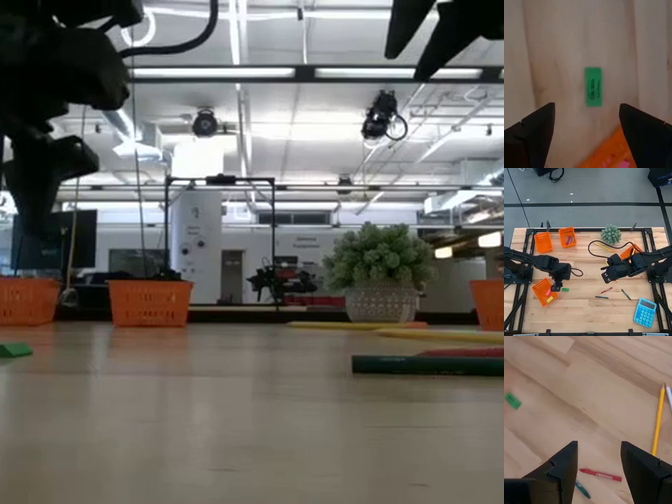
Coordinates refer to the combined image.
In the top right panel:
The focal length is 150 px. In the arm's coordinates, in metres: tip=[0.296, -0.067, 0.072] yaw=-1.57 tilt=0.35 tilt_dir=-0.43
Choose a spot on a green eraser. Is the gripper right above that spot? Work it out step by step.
Green eraser: at (593, 87)
Where the gripper would land: (575, 97)
Offset right in the picture ≈ 0.023 m
Offset up in the picture ≈ 0.014 m
Picture right, in the arm's axes = (cos(yaw), sin(yaw)) = (cos(-1.57), sin(-1.57)) = (0.001, -1.000)
Picture up, in the arm's axes = (-sin(yaw), cos(yaw)) = (1.000, 0.001)
Move = offset right * picture right + offset up * picture up = 0.023 * (0.001, -1.000) + 0.014 * (1.000, 0.001) = (0.014, -0.023) m
Target = tip + move = (0.296, -0.067) + (0.014, -0.023) = (0.310, -0.090) m
Distance to move = sqrt(0.014^2 + (-0.023)^2) = 0.027 m
Lined up (within 0.02 m)? 0.027 >= 0.02, so no
